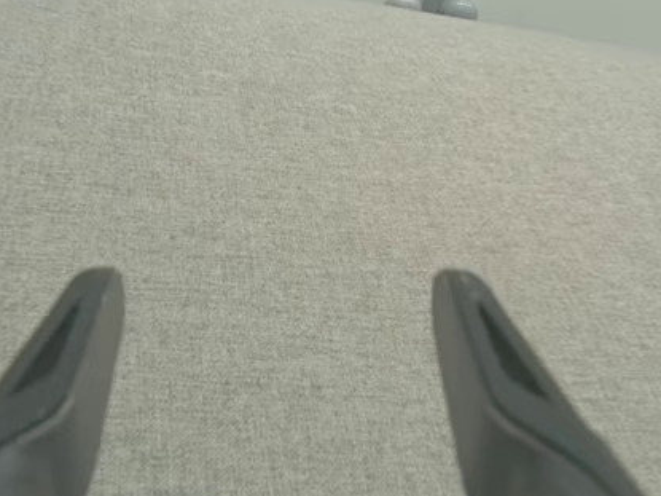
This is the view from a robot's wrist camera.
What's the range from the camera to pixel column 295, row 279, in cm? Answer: 21.9 cm
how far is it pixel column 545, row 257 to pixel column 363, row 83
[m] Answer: 0.102 m
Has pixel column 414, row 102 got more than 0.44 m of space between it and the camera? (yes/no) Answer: no
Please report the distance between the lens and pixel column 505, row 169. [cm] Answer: 29.0 cm
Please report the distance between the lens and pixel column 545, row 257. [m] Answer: 0.259 m
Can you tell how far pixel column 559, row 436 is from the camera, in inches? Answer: 3.3 in
